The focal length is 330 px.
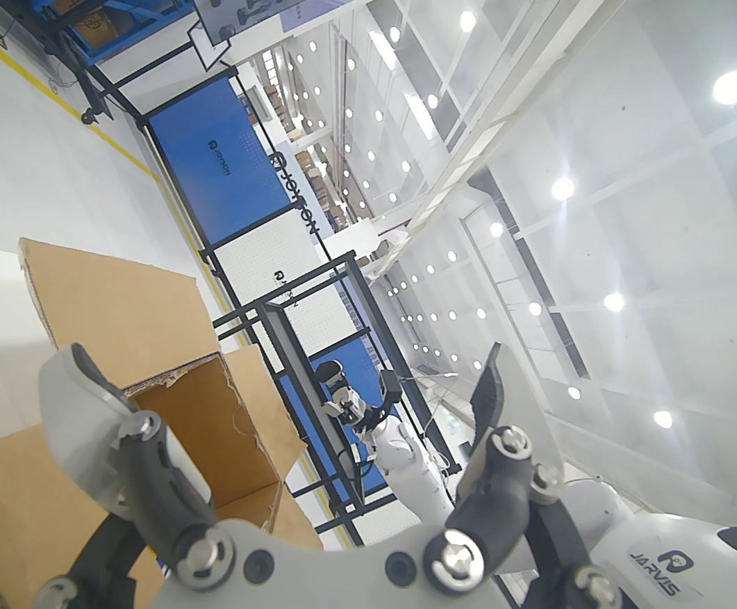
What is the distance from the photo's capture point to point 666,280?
4343 millimetres

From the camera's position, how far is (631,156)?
4223 mm

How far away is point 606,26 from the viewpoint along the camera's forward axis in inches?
152.20

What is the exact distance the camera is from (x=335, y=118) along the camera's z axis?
613.5cm

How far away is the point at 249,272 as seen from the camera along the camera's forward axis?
124.80 inches

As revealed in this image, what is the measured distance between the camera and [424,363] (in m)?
7.019

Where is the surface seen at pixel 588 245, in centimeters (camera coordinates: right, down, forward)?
(301.5, -80.3, 488.3)

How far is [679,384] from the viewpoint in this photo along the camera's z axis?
4486 mm

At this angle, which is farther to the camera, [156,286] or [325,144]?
[325,144]

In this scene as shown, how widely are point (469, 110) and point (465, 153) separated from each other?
0.548 m

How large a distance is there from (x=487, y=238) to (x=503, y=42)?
2727 mm

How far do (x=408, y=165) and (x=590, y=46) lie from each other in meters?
2.878

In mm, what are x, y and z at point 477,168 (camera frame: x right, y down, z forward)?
(1682, -2099, 5487)

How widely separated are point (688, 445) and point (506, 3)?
6033mm

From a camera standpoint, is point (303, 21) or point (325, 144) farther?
point (325, 144)

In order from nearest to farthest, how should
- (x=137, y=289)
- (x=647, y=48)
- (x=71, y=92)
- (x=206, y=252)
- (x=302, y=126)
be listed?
(x=137, y=289) < (x=71, y=92) < (x=206, y=252) < (x=647, y=48) < (x=302, y=126)

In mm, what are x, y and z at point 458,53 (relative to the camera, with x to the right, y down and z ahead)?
(1165, -3234, 4553)

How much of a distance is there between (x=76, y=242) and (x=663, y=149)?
18.191 ft

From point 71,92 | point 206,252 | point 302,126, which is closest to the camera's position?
point 71,92

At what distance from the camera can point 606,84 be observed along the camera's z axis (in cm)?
412.5

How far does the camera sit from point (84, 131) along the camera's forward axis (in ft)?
6.658

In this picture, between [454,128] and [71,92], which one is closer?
[71,92]

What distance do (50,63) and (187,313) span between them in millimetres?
2897
